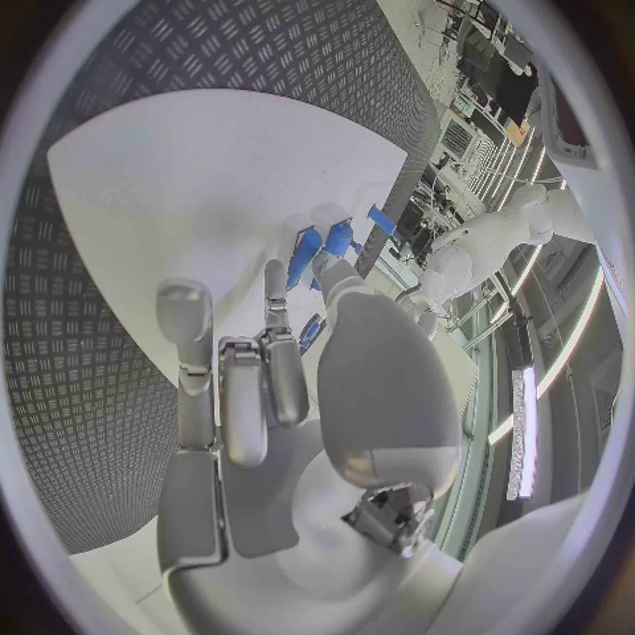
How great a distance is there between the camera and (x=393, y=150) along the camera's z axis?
181 millimetres

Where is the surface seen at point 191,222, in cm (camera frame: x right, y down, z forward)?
(-5.4, -3.4, 6.5)

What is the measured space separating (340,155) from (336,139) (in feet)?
0.049

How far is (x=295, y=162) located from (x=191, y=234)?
6.8cm

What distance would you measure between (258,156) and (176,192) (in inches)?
1.62

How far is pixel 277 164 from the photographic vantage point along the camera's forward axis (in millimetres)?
83

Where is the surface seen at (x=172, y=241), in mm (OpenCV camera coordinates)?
(-61, -27, 62)

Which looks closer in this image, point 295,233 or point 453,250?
point 295,233

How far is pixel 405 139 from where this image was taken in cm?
19.4

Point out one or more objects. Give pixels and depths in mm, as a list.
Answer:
- board [199,185]: 58 mm

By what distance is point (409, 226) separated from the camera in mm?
1547

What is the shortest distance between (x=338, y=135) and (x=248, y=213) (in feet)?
0.263

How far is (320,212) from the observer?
0.142m

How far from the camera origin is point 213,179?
62 millimetres

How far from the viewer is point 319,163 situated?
0.350 feet

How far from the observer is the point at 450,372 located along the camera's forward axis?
1105mm

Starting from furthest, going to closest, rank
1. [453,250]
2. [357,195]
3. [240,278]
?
[453,250] > [357,195] > [240,278]

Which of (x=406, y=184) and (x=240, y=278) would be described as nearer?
(x=240, y=278)
